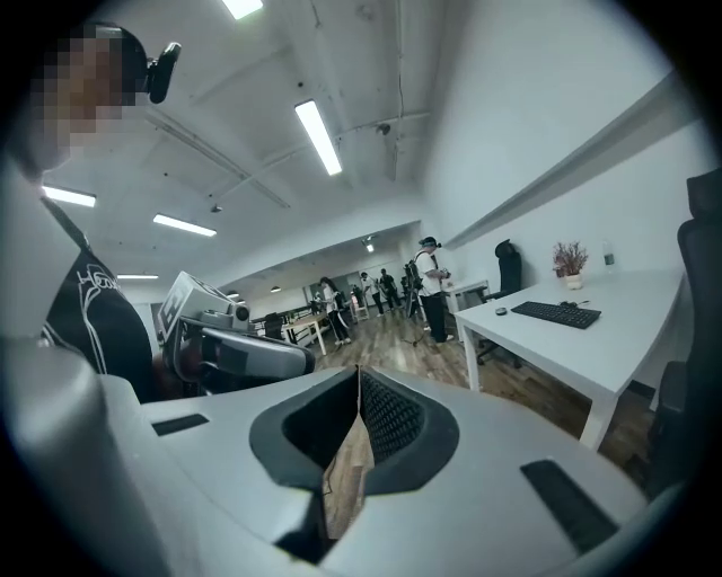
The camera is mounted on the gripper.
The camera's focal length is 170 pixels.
Let me know the depth of the spot at (204,276).
3.78 m
If you stretched a string from the spot at (372,347) straight to the spot at (426,357), how long would it be?
1.18 m
From this vantage point, how far off is the spot at (372,347)?
3.02 m
How far back from the lens is the spot at (426,357)?
2.05 m
Compute the depth of the spot at (320,269) in camera coordinates.
4.93 m
